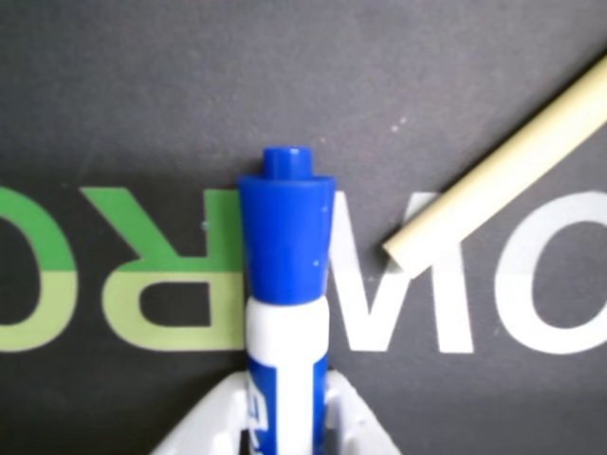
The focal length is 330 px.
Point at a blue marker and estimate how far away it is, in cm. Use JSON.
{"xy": [285, 203], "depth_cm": 5.3}
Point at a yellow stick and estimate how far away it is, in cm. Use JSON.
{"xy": [576, 114], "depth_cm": 6.0}
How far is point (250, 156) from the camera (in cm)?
6.9
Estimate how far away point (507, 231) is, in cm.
7.4
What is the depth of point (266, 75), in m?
0.07
